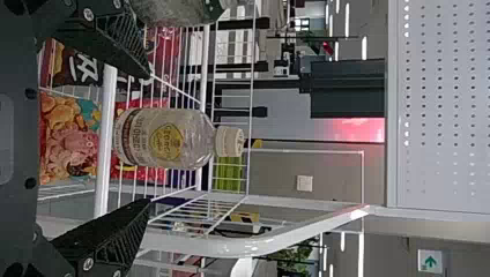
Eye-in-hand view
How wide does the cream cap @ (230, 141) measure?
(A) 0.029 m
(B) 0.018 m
A

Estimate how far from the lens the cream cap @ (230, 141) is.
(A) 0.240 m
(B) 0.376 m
A

